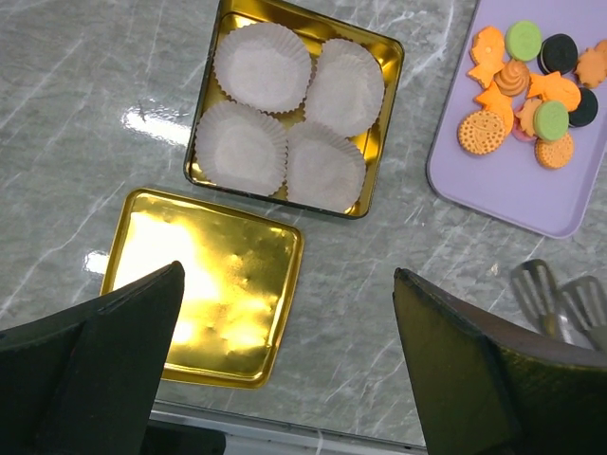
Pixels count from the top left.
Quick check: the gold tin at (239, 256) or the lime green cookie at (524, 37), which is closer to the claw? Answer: The gold tin
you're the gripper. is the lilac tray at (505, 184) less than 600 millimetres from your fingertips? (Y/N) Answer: Y
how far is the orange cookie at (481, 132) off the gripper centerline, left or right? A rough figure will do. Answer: 198 millimetres right
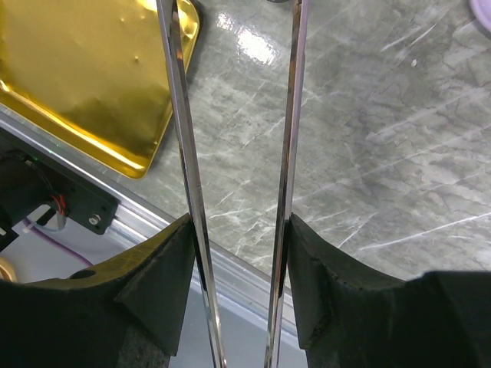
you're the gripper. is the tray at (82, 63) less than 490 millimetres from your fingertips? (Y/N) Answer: Y
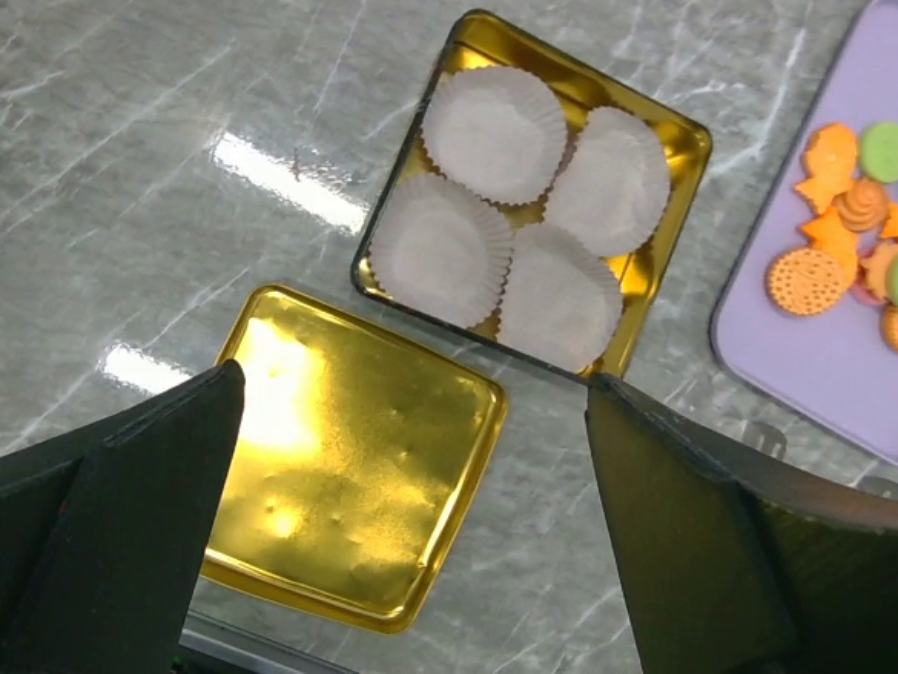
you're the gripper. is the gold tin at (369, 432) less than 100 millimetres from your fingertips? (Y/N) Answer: N
